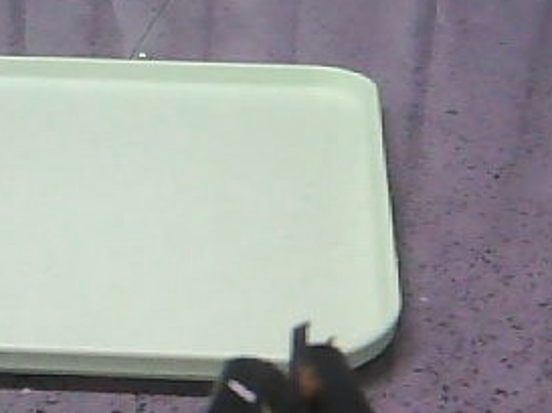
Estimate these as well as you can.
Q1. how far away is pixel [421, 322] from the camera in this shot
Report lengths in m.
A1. 0.316 m.

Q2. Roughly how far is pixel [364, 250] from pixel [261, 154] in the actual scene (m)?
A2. 0.093 m.

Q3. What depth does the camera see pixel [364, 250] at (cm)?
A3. 35.4 cm.

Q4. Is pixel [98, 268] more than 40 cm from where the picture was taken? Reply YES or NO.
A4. NO.

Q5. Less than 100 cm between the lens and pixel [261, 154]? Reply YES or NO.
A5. YES.

